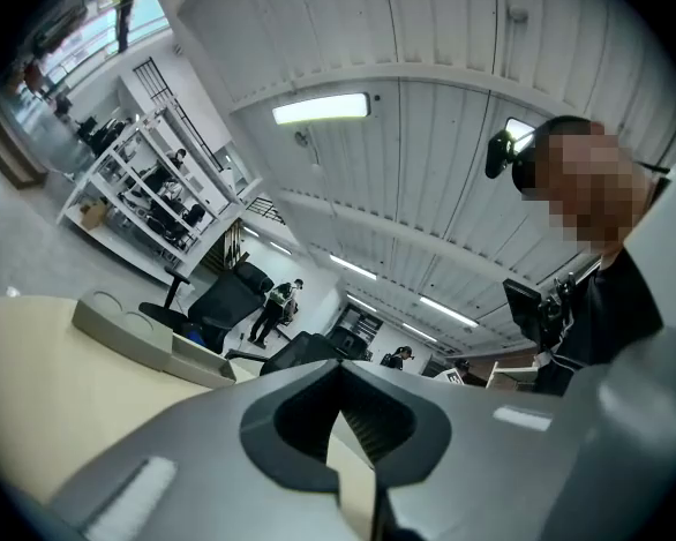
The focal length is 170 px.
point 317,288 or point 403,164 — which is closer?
point 403,164

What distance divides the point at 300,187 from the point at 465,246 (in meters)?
2.97

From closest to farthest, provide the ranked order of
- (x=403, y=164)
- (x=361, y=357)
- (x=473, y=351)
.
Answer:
1. (x=361, y=357)
2. (x=403, y=164)
3. (x=473, y=351)

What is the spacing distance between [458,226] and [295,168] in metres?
2.69

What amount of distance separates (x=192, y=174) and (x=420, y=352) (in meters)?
11.21

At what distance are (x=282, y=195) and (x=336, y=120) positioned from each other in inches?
86.01

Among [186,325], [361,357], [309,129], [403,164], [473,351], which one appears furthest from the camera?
[473,351]

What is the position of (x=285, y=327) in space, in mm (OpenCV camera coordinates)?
(-1585, 1706, 4975)

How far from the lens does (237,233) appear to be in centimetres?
628.8

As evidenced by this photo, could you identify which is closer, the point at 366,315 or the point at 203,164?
the point at 203,164

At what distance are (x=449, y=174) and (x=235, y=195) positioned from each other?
116.85 inches

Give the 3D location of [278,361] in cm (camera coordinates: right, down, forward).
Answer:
(-41.6, 63.8, 109.6)

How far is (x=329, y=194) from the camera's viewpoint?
2.86m

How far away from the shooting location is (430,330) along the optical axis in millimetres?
4923

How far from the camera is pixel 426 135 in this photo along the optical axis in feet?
4.19

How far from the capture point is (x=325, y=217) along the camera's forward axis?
3572 mm

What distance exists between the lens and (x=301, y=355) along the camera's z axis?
114.2 cm

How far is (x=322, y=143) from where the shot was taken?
6.630 ft

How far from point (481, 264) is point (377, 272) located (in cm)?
257.9

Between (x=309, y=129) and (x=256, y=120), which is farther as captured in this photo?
(x=256, y=120)

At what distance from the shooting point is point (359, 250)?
3970 mm

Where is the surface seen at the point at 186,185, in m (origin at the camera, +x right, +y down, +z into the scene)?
(-2.047, -1.169, 1.777)

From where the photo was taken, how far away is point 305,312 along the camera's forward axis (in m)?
5.01
